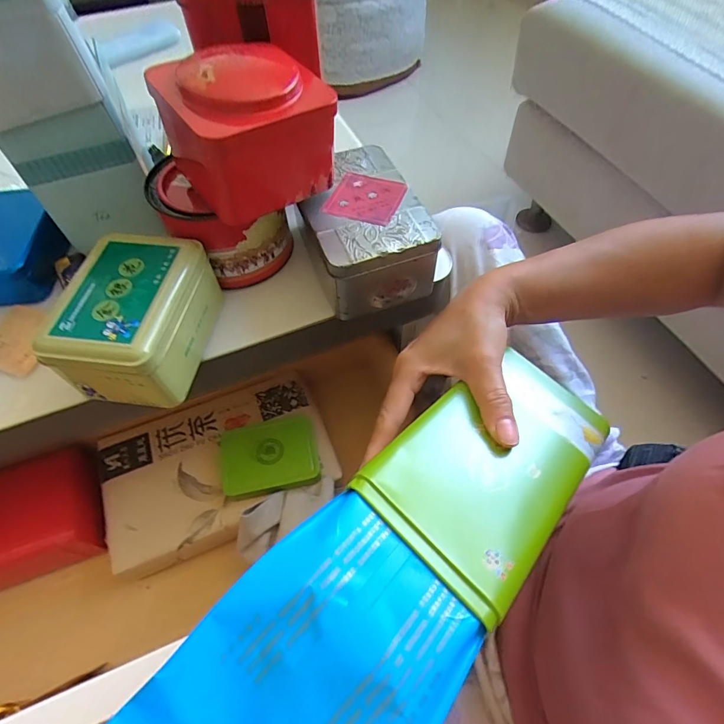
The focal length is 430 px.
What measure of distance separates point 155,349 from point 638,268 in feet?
1.113

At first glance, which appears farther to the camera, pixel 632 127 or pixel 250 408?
pixel 632 127

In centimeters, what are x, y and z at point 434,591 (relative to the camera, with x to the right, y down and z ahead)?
(3.3, 10.5, 19.7)

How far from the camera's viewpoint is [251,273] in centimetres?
35.5

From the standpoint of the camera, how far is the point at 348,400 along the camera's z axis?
551 mm

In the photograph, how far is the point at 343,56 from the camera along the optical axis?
3.817 feet

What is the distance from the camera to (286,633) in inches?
7.14

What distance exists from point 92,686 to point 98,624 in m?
0.188

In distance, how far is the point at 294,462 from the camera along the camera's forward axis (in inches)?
17.24

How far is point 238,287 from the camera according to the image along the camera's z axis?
1.184ft

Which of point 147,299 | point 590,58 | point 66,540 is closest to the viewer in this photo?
point 147,299

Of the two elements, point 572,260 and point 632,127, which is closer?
point 572,260

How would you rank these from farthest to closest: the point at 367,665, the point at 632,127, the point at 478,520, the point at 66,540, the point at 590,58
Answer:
1. the point at 590,58
2. the point at 632,127
3. the point at 66,540
4. the point at 478,520
5. the point at 367,665

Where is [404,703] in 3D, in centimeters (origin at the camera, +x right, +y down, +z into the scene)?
(1.7, 13.5, 17.0)

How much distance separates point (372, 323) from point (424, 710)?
25.9cm

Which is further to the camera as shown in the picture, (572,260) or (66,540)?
(66,540)

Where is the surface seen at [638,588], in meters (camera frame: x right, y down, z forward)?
(0.149, 0.122, 0.231)

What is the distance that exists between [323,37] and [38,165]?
107.8cm

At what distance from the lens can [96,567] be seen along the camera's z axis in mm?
450

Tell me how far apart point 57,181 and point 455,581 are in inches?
15.16

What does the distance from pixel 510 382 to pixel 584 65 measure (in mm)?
785

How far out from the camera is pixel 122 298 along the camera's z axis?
281 millimetres

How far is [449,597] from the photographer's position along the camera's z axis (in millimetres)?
197
